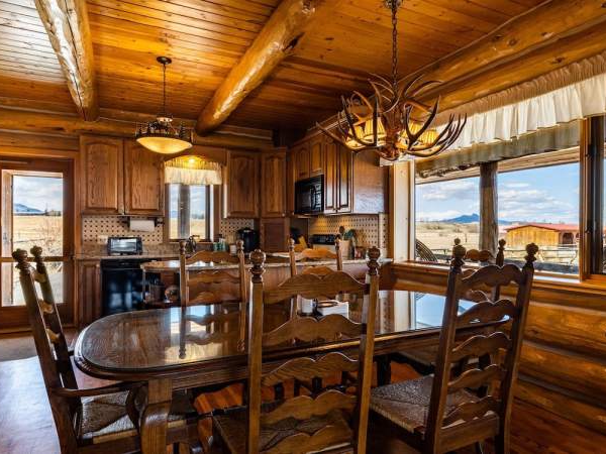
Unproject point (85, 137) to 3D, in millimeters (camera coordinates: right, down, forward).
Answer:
(-2546, -1048, 4797)

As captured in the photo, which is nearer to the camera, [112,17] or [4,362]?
[112,17]

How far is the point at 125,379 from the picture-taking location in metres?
1.26

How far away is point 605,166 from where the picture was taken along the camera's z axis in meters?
2.47

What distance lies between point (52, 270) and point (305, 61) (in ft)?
13.4

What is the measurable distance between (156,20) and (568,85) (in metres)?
2.71

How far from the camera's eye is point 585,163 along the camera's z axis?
2504 mm

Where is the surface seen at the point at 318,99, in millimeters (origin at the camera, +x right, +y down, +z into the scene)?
(172, -1372, 4297)

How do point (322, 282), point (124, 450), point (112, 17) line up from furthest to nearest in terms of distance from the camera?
point (112, 17) > point (124, 450) > point (322, 282)

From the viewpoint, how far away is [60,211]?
5.15 m

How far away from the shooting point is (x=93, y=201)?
4810 mm

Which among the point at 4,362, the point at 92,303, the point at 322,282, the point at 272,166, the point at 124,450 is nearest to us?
the point at 322,282

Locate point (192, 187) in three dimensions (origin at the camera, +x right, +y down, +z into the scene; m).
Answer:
(-1.53, -0.55, 5.61)

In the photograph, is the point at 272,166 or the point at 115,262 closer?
the point at 115,262

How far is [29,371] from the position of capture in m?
3.42

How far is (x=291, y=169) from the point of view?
5.38 meters

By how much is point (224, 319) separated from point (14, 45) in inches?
117

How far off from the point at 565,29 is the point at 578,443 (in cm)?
233

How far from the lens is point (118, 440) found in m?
1.44

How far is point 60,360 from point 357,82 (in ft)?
10.7

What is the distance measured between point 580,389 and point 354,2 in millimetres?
2777

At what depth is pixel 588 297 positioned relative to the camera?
7.86 feet

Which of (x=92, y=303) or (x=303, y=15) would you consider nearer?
(x=303, y=15)
